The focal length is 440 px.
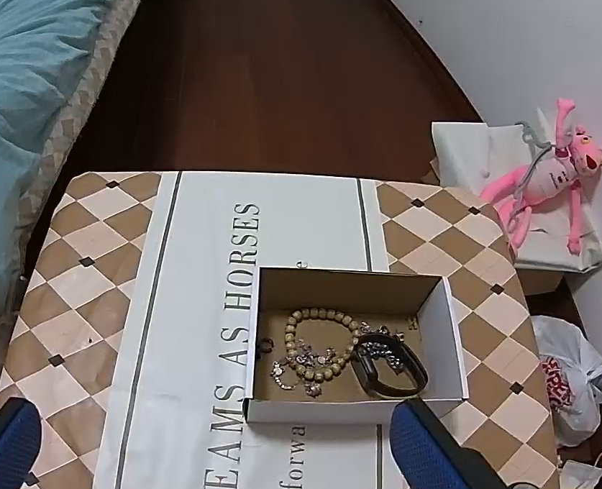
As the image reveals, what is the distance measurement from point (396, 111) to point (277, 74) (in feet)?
1.48

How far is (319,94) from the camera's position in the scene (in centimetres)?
148.6

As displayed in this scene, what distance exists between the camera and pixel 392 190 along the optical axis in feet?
1.85

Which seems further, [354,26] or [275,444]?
[354,26]

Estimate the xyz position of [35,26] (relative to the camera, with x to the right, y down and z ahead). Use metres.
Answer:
(-0.417, -0.378, 0.572)

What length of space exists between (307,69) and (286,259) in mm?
1308

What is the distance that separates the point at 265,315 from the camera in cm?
43.1

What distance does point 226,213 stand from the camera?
0.51 m

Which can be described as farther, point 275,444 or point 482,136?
point 482,136

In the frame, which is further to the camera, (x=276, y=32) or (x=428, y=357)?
(x=276, y=32)

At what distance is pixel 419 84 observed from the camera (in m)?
1.63

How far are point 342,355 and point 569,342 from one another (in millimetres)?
680

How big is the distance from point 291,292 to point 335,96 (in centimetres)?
122.6

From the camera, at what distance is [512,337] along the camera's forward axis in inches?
17.76

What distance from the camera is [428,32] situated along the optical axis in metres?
1.66

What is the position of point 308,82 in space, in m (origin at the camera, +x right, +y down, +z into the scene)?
(0.046, -0.586, 1.533)

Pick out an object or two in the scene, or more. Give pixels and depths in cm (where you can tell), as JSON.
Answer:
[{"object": "checkered cloth", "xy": [95, 304], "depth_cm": 41.4}, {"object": "black band", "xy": [390, 372]}, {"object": "open white cardboard box", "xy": [452, 333], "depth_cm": 36.8}, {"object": "wooden bead bracelet", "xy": [318, 322]}, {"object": "pink plush toy", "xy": [548, 175], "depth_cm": 89.6}]

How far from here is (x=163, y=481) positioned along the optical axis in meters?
0.32
